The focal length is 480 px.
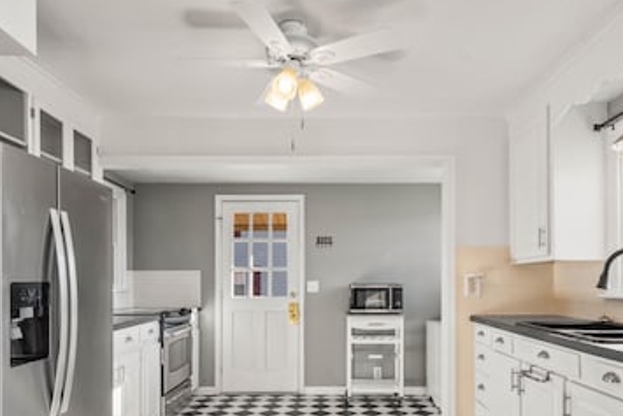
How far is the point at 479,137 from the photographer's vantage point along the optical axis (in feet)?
11.5

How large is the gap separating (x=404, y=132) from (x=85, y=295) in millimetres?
2357

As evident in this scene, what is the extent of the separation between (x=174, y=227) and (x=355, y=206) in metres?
1.89

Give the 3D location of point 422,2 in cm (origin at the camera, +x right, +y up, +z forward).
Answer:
(48, 86, 217)

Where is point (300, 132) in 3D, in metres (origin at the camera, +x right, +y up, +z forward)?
(-0.07, 0.52, 3.58)

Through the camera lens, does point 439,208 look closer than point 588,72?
No

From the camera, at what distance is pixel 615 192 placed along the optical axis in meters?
2.79

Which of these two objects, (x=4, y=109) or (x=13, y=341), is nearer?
(x=13, y=341)

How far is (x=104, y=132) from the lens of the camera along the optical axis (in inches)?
145

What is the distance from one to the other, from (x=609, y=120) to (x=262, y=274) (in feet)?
11.0

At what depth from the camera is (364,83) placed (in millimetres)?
2488

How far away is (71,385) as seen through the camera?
6.89ft

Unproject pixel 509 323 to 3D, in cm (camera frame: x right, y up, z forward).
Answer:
(115, -67, 266)

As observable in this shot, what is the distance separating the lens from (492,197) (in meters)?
3.44

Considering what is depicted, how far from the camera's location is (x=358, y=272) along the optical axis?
4.93m

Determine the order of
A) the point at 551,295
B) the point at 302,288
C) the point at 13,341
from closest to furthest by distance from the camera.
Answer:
the point at 13,341 < the point at 551,295 < the point at 302,288

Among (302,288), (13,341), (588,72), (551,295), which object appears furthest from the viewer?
(302,288)

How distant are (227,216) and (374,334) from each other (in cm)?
193

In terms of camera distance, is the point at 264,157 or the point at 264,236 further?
the point at 264,236

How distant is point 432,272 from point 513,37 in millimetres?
2893

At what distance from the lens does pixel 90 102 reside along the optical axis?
11.2ft

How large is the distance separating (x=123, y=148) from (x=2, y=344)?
2.13m

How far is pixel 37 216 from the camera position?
1990 millimetres
